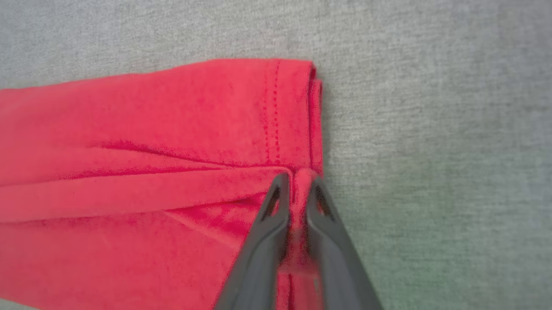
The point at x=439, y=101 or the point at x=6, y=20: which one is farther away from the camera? That would be the point at x=6, y=20.
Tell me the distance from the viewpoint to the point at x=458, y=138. Close to 0.098 m.
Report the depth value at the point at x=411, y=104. Close to 0.105 m.
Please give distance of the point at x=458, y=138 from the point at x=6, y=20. Best guess: 0.322 m.
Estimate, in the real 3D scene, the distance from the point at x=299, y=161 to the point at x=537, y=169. Roughly 0.088 m.
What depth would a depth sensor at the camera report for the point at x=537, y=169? 0.088 m or so.
